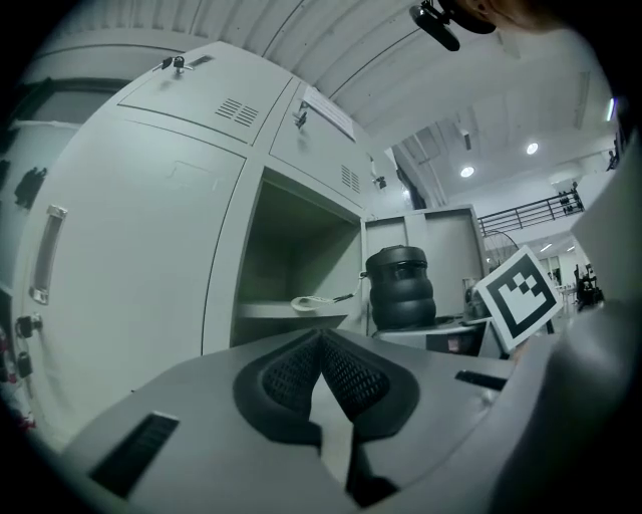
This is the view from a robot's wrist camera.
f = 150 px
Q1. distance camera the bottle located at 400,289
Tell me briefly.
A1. The z-distance from the camera to the bottle located at 400,289 is 15.4 centimetres.

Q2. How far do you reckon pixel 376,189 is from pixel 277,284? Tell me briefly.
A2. Measured point to point, pixel 376,189 and pixel 277,284 are 51.6 centimetres apart.

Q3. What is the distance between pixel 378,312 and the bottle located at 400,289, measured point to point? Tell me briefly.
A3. The Euclidean distance from pixel 378,312 to the bottle located at 400,289 measures 3.9 centimetres.

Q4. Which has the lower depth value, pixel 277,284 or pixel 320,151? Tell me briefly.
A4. Depth-wise, of pixel 277,284 and pixel 320,151, the nearer is pixel 320,151.

